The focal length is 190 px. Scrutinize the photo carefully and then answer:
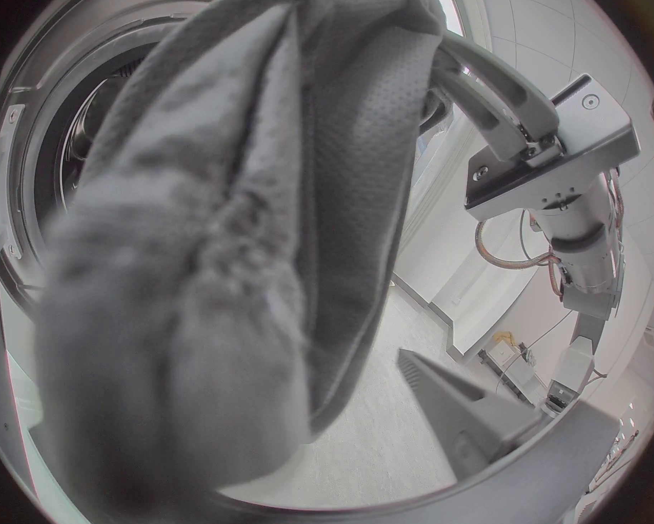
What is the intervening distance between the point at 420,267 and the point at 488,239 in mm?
912

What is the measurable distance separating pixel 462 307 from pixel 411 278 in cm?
81.3

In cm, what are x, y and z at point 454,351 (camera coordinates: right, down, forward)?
(114.4, 80.0, 137.7)

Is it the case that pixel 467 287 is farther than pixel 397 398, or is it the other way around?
pixel 467 287

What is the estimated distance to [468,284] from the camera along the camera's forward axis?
6.631 ft

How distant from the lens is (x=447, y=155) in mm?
1478

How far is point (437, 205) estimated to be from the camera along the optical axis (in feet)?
6.67

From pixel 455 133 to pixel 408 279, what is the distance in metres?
1.75

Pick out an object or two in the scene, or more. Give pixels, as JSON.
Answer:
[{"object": "cloth", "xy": [228, 236]}]

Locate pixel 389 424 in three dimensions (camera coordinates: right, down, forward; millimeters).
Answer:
(247, 626, 557)

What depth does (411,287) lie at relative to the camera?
2248 mm

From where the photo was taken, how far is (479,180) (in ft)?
0.30

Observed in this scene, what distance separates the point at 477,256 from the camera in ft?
6.30

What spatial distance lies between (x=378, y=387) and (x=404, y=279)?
1.79 m

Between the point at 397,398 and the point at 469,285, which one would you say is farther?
the point at 469,285

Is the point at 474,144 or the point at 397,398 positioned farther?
the point at 474,144

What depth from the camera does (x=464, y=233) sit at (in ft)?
6.13

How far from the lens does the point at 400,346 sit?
1101 mm
